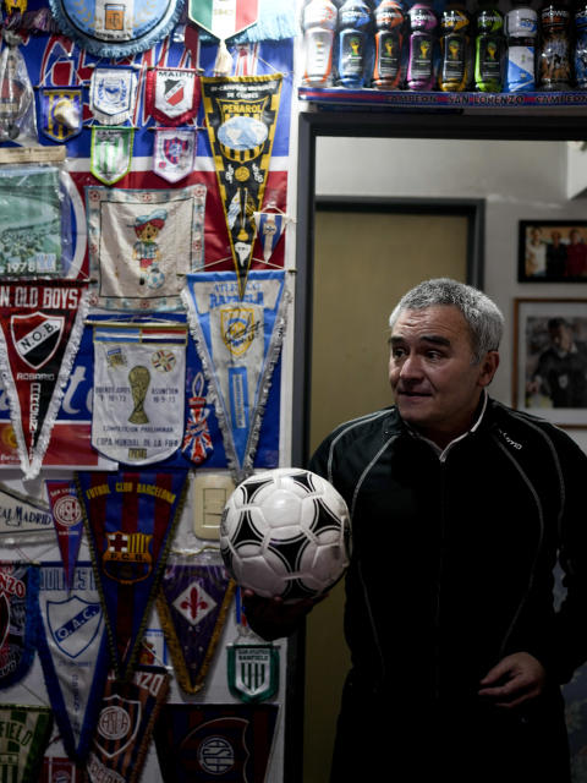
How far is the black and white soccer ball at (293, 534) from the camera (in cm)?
164.2
